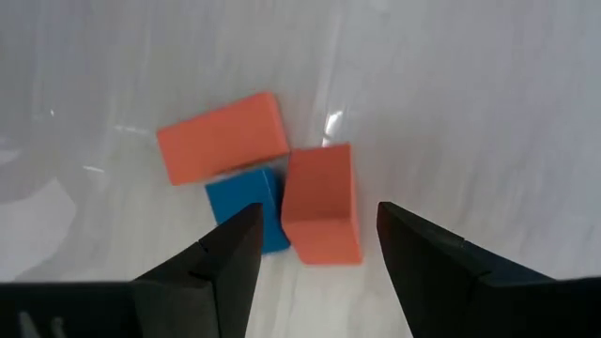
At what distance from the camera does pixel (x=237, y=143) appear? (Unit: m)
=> 0.14
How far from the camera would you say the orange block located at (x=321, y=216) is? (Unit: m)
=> 0.12
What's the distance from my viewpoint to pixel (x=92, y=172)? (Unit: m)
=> 0.17
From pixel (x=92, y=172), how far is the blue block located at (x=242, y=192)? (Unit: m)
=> 0.10
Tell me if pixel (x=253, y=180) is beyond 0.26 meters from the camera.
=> nope
